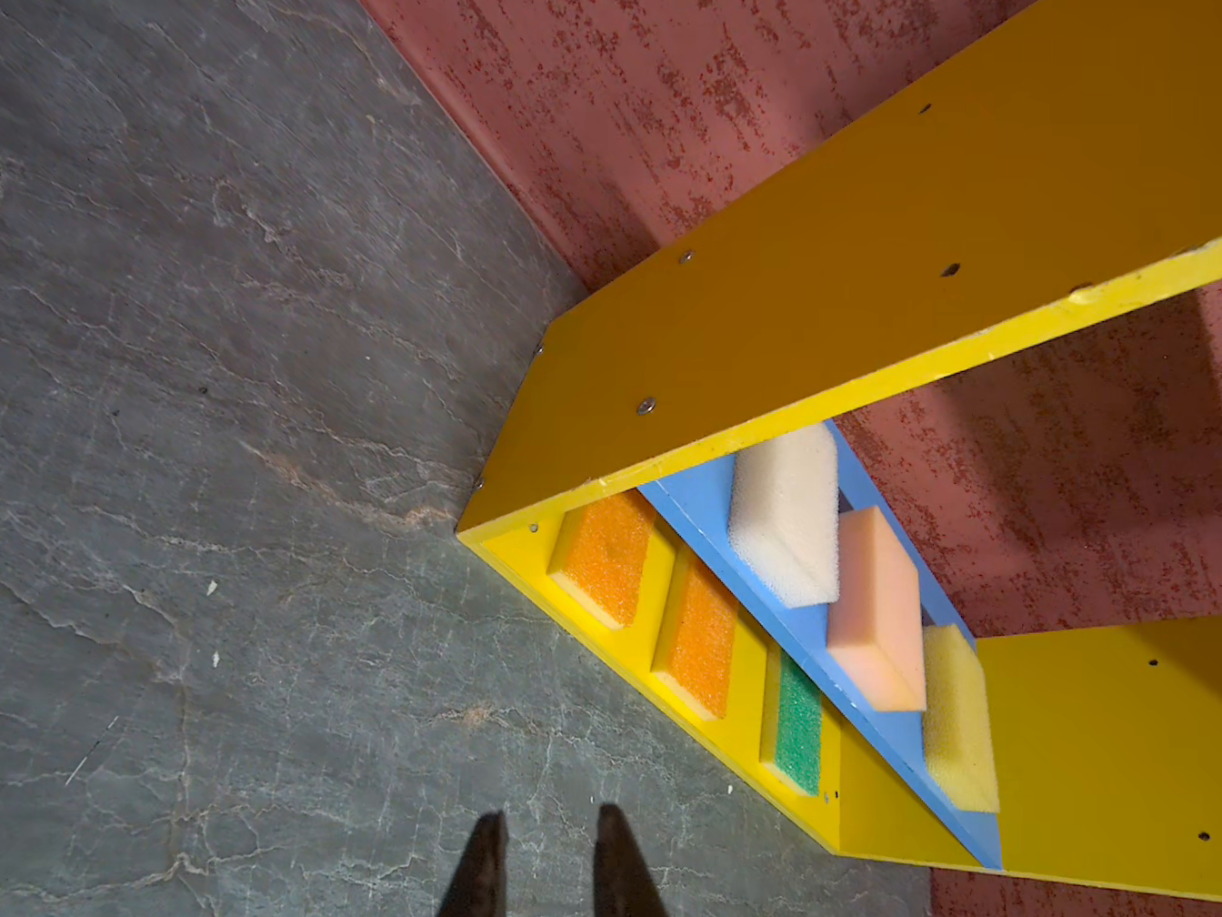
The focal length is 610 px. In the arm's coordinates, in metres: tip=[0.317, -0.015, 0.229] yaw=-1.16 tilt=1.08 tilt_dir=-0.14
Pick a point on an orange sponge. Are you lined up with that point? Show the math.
Orange sponge: pixel (603, 535)
Going straight down, the gripper lands at: (146, 800)
Error right in the image ≈ 0.234 m
Error up in the image ≈ 0.147 m
Image right, in the arm's axes = (cos(yaw), sin(yaw)) = (cos(-1.16), sin(-1.16)) = (0.399, -0.917)
Image up, in the arm's axes = (-sin(yaw), cos(yaw)) = (0.917, 0.399)
Move = error right · image right + error up · image up = 0.234 · (0.399, -0.917) + 0.147 · (0.917, 0.399) = (0.228, -0.156) m
New position = tip + move = (0.317, -0.015) + (0.228, -0.156) = (0.545, -0.171) m
Length of the move = √(0.228² + (-0.156)²) = 0.276 m
Lined up (within 0.02 m)? 0.276 ≥ 0.02, so no
